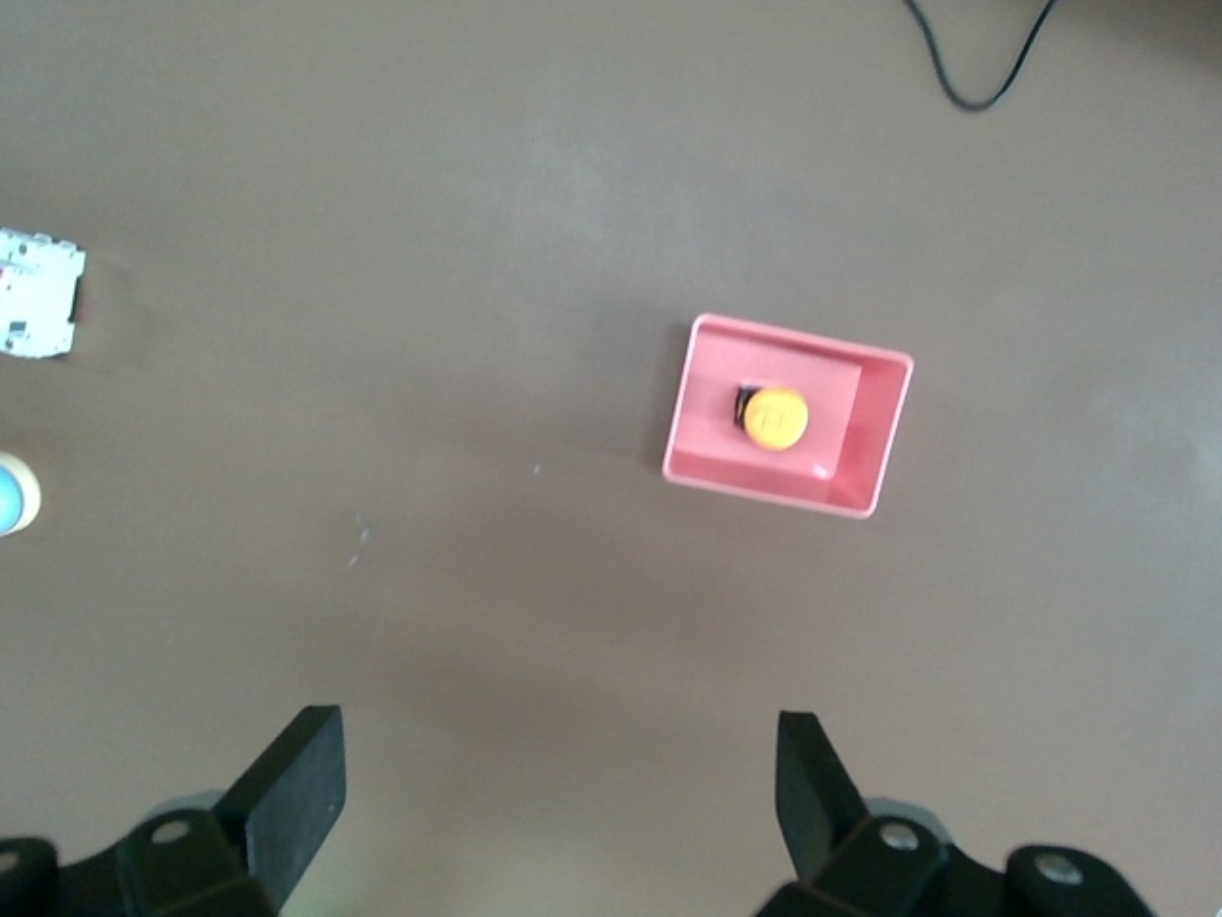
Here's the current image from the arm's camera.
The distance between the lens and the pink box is 54.1 cm.
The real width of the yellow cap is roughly 4.0 cm.
